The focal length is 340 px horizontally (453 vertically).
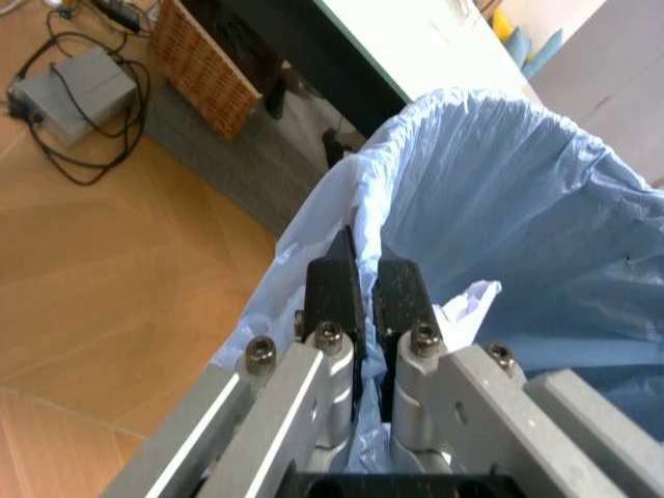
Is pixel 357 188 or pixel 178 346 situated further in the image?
pixel 178 346

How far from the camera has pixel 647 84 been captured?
128.3 cm

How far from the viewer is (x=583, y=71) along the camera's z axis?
1516 millimetres

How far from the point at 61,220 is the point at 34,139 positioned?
17.5 centimetres

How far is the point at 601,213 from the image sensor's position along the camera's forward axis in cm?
19.8

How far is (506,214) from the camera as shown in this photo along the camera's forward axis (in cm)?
21.5

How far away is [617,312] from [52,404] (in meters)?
0.87

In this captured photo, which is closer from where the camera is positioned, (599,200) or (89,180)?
(599,200)

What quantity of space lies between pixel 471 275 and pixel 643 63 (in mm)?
1669

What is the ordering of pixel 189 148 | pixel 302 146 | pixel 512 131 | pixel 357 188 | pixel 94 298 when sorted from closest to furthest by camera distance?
pixel 357 188
pixel 512 131
pixel 94 298
pixel 189 148
pixel 302 146

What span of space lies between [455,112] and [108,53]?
3.947 feet

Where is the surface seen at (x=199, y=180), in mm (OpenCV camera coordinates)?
(-410, -163, 1066)

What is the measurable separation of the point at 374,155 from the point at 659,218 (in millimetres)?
172

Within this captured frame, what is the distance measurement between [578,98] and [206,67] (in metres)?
1.57

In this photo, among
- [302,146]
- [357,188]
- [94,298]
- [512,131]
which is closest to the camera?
[357,188]

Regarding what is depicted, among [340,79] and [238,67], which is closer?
[340,79]

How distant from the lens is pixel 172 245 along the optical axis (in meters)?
0.93

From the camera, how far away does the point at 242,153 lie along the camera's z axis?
3.557 feet

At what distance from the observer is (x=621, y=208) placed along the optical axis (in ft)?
0.63

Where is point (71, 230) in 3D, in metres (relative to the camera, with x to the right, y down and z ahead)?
(-0.605, -0.030, 0.783)

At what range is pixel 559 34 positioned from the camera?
2181 mm

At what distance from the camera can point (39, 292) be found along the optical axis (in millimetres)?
703

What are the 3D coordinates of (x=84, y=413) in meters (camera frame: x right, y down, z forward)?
(-0.492, 0.251, 0.671)
